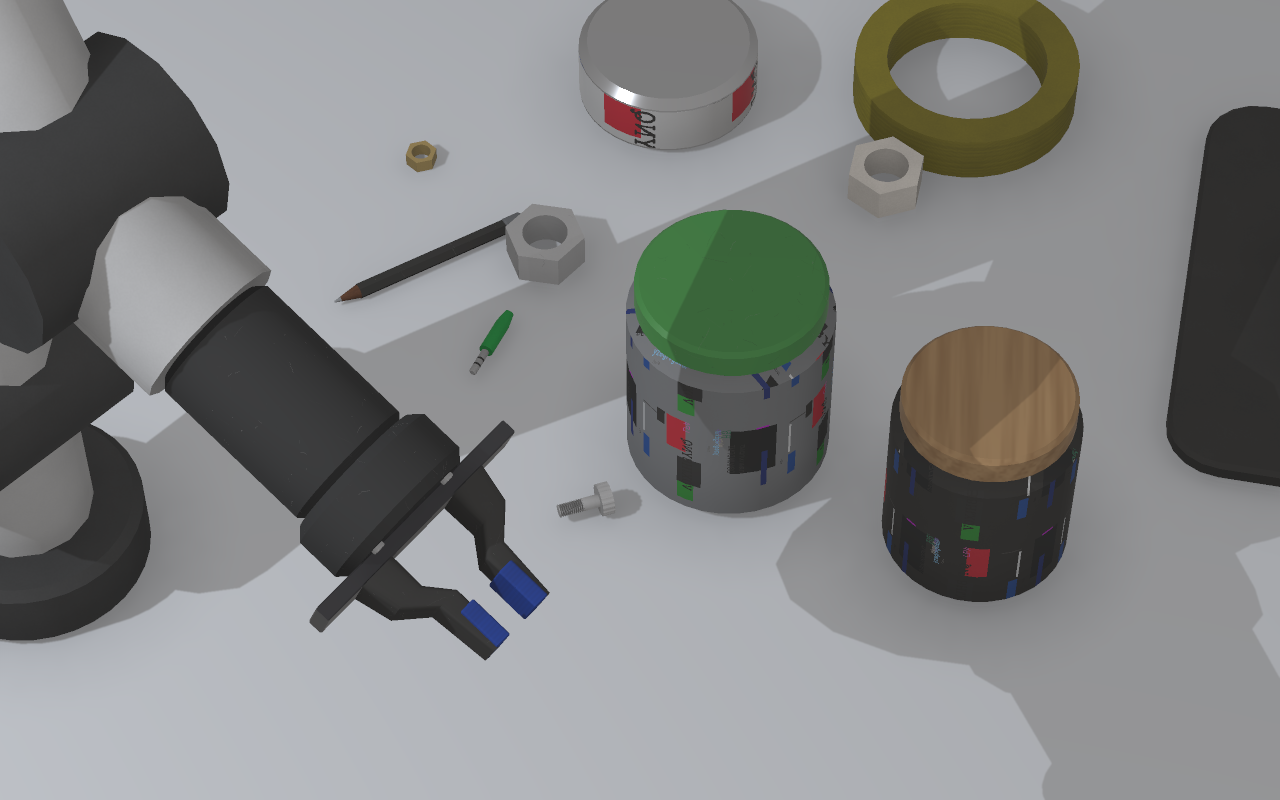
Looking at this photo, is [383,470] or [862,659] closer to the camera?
[383,470]

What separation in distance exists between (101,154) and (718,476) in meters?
0.411

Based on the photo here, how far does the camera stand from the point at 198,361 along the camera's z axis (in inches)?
46.21

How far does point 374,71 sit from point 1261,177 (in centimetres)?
42.5

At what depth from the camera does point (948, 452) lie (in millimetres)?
1425

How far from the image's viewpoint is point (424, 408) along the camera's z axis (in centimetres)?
156.5

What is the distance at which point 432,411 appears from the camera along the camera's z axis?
1564 millimetres

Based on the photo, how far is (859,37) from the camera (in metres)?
1.673

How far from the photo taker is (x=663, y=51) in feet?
5.421

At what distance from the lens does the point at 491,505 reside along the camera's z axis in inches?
46.88

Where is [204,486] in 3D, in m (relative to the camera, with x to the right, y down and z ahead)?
(-0.191, 0.038, 1.539)

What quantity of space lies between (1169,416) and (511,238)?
308mm

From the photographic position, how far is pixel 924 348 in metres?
1.458

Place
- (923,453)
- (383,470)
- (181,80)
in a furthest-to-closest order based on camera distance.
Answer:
(181,80) → (923,453) → (383,470)

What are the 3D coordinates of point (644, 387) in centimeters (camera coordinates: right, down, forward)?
(0.2, -0.5, 148.3)

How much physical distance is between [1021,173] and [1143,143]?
62 mm
